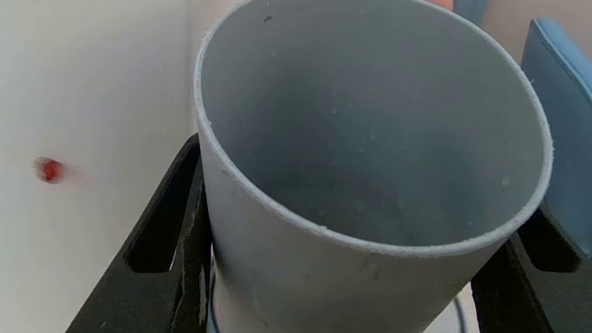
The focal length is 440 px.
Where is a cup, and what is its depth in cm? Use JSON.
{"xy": [376, 135], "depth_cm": 15.2}
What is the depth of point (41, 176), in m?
0.145
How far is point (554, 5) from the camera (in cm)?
111.1
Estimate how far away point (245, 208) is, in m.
0.085
